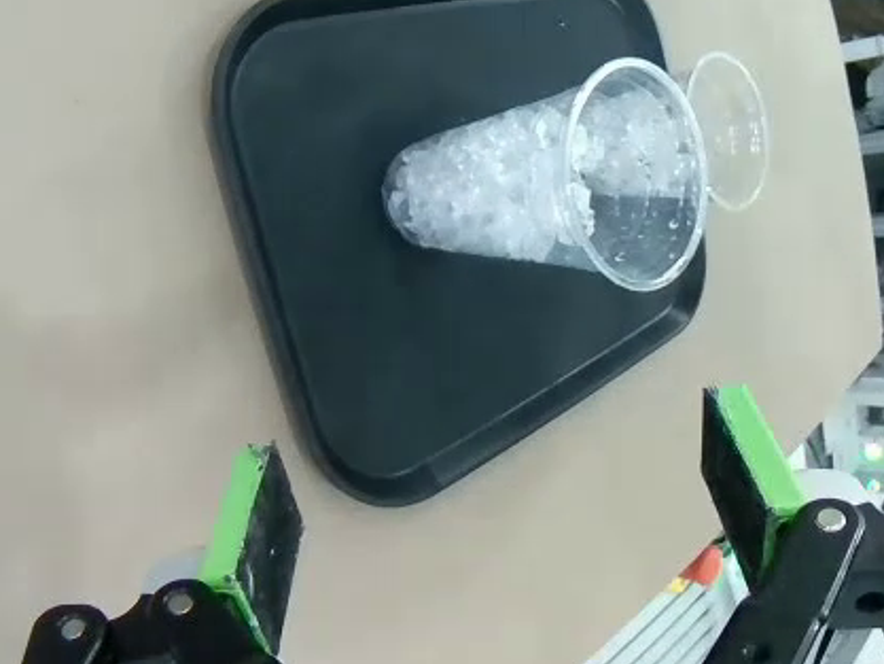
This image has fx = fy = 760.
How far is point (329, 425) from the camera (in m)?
0.37
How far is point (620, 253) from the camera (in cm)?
31.2
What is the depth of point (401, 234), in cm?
40.3
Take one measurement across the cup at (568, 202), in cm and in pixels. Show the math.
Physical size: about 12.9 cm
Endpoints: (451, 251), (701, 147)
Apparent size = sqrt((701 - 451)^2 + (251 - 147)^2) = 271 px
